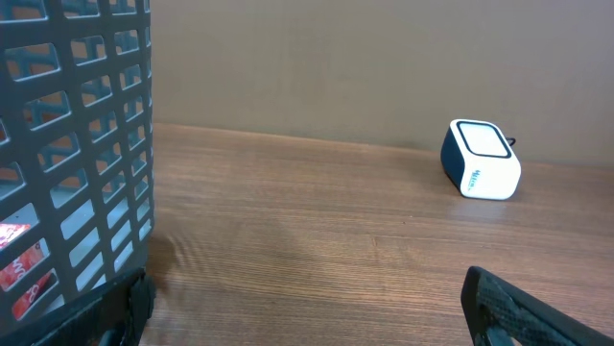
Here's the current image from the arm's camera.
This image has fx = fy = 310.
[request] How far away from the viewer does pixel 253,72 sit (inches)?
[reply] Roughly 23.2 in.
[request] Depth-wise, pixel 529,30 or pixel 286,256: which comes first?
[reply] Pixel 286,256.
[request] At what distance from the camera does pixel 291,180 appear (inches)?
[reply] Roughly 19.1 in.
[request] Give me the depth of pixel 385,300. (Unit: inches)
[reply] Roughly 12.0 in.
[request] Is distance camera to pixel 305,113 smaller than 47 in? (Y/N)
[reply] Y.
